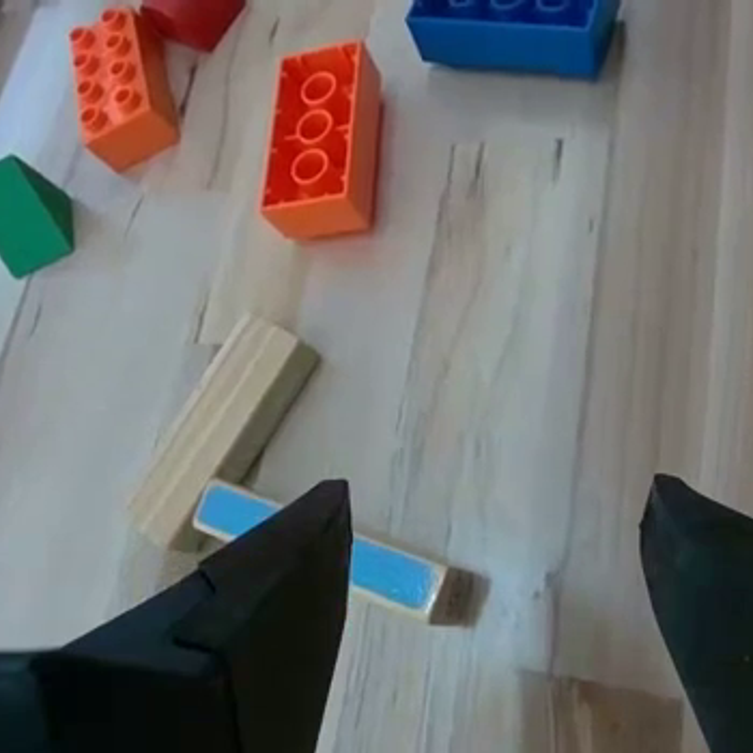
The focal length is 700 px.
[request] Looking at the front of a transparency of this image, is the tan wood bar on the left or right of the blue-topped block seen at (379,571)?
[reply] Left.
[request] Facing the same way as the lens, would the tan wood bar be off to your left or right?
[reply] Left.
